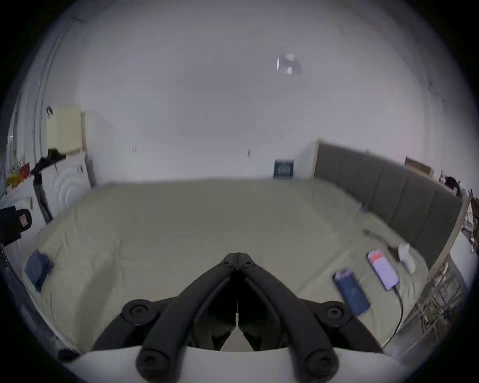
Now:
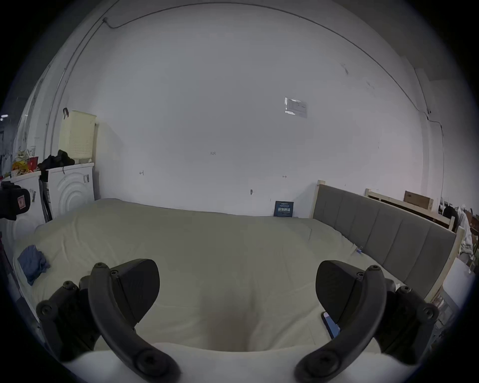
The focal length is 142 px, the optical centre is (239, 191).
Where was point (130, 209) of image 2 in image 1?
[127, 187]
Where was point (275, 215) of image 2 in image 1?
[275, 175]
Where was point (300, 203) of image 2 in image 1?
[300, 161]
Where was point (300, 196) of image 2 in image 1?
[300, 154]
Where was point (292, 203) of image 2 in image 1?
[292, 162]
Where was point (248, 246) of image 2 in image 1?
[250, 205]
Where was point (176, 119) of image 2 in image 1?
[163, 88]
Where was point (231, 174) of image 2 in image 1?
[226, 136]
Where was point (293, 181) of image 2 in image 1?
[292, 140]
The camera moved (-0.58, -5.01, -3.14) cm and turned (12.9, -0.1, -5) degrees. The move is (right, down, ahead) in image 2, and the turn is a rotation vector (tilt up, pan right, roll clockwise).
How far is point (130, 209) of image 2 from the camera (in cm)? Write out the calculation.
In image 1: (127, 187)
Lens distortion: too large to triangulate
Estimated depth ≈ 87.3 cm
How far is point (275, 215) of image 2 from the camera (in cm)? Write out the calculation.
In image 1: (275, 175)
Lens distortion: small
Without the rotation = (275, 175) rotated by (-12.9, 0.1, 5) degrees = (275, 210)
Shift in y = 210 - 215 = -5 px, too small to triangulate
Estimated depth ≈ 121.2 cm
